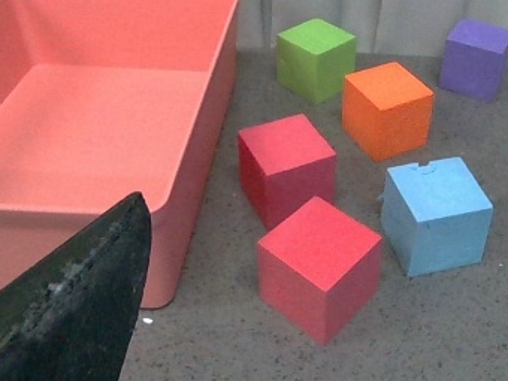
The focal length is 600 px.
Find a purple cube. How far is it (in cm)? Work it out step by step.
Location: (478, 47)
Edges: (465, 93), (484, 23)
Span in the image = √((484 - 465)² + (93 - 23)²) = 73 px
Real span ≈ 8.0 cm
Distance = focal length · real span / span in the image = 600 · 8.0 / 73 = 65.8 cm
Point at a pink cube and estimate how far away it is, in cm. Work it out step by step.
Location: (318, 262)
Edges: (281, 313), (353, 220)
Span in the image = √((353 - 281)² + (313 - 220)²) = 118 px
Real span ≈ 8.0 cm
Distance = focal length · real span / span in the image = 600 · 8.0 / 118 = 40.7 cm
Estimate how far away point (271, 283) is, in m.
0.399
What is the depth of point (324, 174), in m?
0.474
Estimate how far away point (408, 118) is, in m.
0.547
